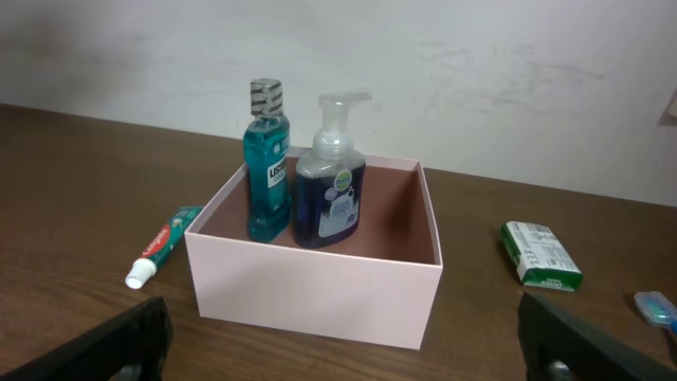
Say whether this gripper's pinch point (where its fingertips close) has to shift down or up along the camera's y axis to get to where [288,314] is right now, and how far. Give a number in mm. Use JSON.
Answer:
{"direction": "down", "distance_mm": 68}

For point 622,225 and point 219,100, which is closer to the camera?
point 622,225

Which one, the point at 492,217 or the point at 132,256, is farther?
the point at 492,217

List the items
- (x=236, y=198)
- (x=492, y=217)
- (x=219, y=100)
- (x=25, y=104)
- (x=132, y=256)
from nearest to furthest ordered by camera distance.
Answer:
(x=236, y=198) → (x=132, y=256) → (x=492, y=217) → (x=219, y=100) → (x=25, y=104)

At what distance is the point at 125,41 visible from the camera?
64.5 centimetres

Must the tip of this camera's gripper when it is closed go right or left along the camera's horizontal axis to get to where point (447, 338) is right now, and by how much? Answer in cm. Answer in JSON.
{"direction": "right", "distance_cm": 9.9}

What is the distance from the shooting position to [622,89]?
493 mm

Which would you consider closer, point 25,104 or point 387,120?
point 387,120

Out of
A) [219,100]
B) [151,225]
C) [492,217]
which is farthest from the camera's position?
[219,100]

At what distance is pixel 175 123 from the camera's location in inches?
27.69

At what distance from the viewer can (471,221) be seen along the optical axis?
470 millimetres

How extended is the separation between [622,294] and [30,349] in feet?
1.804

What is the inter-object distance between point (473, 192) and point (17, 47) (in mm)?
944

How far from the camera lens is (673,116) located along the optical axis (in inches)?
19.49

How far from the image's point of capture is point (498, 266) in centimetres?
39.0

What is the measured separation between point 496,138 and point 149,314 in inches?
23.13

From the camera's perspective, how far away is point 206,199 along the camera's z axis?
0.474 metres

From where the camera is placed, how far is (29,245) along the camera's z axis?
1.209ft

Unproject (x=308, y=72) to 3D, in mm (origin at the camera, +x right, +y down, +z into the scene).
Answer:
(-47, -201, 591)

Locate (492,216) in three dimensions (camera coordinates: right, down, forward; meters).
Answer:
(0.223, 0.039, 0.485)

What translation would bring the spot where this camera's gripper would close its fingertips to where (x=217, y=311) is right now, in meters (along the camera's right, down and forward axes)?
(-0.101, 0.070, 0.197)

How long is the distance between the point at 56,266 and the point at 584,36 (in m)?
0.706

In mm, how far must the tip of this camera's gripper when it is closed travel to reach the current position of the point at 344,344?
213

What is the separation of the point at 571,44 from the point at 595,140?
0.155m

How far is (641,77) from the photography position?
1.581ft

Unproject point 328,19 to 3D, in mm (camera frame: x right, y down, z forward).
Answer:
(-11, -270, 544)

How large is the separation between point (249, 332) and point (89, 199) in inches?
12.75
